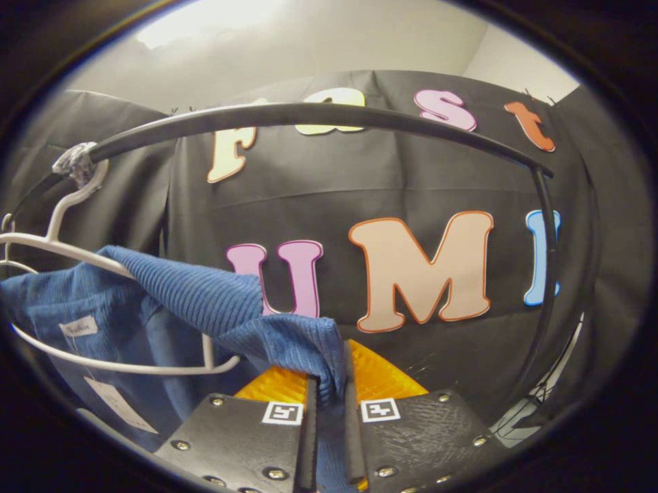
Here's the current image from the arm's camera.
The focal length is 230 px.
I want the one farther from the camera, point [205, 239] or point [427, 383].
point [205, 239]
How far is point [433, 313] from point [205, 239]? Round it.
approx. 0.67 m
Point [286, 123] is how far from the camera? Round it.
approx. 0.11 m
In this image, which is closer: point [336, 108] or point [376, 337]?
point [336, 108]
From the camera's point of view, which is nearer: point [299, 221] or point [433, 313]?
point [433, 313]
